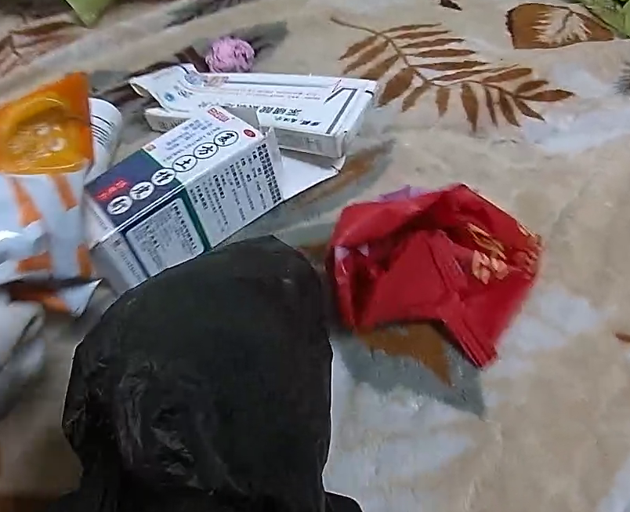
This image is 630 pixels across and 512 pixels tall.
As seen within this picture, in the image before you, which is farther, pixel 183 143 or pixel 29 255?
pixel 183 143

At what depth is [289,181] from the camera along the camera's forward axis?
21.1cm

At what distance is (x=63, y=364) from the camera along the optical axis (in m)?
0.153

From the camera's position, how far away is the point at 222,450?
7.8 cm

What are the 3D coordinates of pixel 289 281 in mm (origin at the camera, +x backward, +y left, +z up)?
(-111, 6, -6)

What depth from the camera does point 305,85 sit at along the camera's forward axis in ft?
0.758

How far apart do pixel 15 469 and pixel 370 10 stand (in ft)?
1.264

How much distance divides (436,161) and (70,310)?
0.569ft

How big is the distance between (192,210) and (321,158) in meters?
0.069

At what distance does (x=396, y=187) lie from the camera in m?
0.213

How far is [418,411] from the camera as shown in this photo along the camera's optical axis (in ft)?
0.478

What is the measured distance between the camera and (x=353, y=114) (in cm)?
21.4

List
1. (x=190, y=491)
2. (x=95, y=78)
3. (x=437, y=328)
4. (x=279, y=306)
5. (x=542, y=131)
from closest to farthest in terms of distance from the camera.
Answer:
(x=190, y=491)
(x=279, y=306)
(x=437, y=328)
(x=542, y=131)
(x=95, y=78)

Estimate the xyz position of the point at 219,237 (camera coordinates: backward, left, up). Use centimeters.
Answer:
(-19.1, 3.8, 0.8)

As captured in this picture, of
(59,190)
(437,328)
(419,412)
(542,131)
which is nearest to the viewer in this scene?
(59,190)

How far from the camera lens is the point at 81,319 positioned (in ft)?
0.545

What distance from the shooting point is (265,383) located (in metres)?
0.088

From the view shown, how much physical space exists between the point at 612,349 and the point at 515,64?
21.9 cm

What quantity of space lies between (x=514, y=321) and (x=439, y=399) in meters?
0.045

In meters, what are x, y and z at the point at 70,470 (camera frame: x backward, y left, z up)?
(-0.127, 0.076, -0.068)

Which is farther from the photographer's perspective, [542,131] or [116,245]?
[542,131]

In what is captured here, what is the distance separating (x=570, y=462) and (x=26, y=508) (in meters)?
0.178

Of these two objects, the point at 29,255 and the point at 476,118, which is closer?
the point at 29,255
